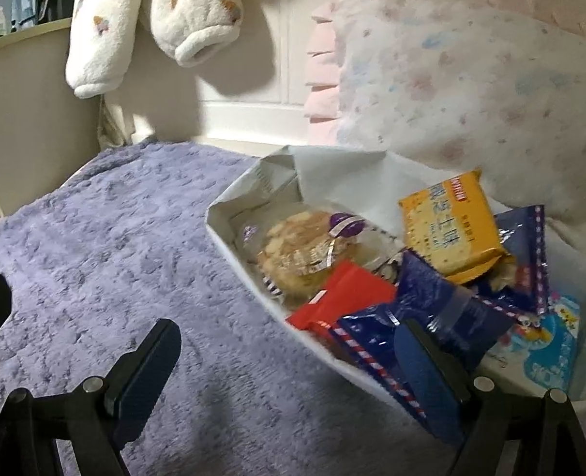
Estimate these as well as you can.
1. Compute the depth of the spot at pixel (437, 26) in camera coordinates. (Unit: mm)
230
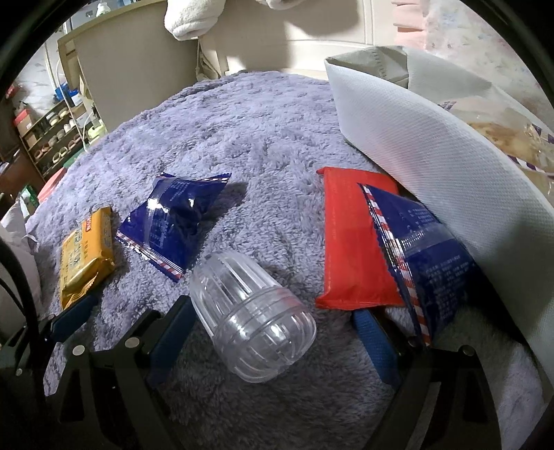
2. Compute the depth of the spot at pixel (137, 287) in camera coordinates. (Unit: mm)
125
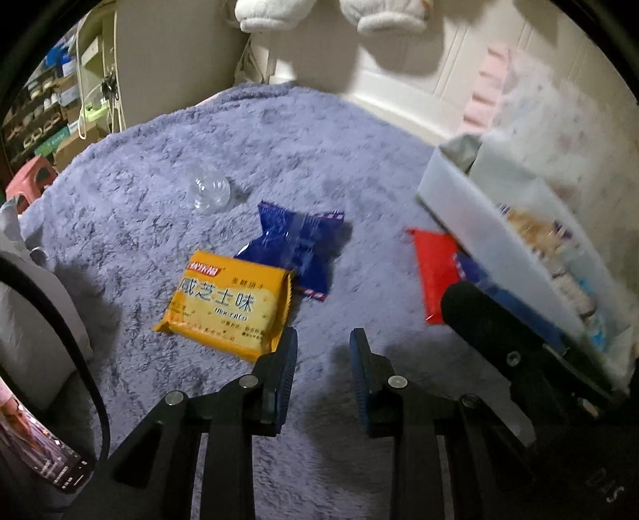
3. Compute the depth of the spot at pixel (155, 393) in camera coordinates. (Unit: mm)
127
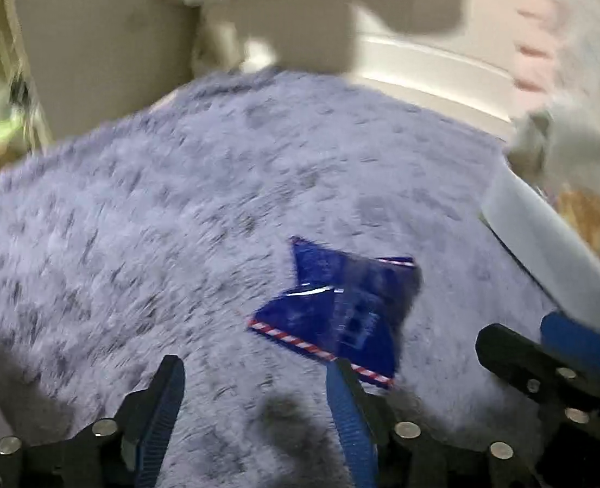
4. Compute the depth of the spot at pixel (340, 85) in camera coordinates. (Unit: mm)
446
